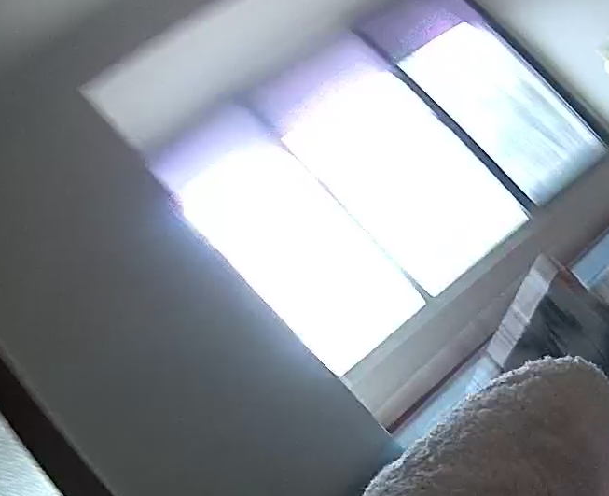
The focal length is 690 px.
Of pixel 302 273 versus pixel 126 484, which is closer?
pixel 126 484

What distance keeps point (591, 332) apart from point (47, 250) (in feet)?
5.989

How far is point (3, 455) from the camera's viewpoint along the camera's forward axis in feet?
7.602

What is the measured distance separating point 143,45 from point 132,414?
4.679 feet

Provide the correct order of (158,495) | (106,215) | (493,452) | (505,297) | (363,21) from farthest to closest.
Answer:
(363,21), (505,297), (106,215), (158,495), (493,452)

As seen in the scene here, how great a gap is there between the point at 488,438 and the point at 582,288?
2.188m

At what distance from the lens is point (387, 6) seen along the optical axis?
3647 millimetres

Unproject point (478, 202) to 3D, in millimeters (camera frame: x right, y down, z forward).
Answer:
(828, -235, 3287)

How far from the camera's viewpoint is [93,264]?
2.282 metres

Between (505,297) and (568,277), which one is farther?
(505,297)

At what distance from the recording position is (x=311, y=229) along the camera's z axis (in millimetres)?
3168

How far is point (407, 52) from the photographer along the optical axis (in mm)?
3552

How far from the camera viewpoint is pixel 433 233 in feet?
10.539

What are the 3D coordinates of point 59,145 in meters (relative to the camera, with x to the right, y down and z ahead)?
(-0.907, -0.414, 2.447)

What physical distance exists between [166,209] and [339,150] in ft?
3.907

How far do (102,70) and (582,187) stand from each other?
2.266 m

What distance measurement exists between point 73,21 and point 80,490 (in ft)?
5.822

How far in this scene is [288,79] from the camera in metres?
3.440

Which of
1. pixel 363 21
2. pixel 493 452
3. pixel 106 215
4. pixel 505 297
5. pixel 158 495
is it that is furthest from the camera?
pixel 363 21

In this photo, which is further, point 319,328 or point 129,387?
point 319,328

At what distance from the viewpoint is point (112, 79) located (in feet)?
8.770

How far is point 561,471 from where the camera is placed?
4.60 inches

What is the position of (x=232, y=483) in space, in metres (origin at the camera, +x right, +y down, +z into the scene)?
(-0.234, 0.708, 2.041)
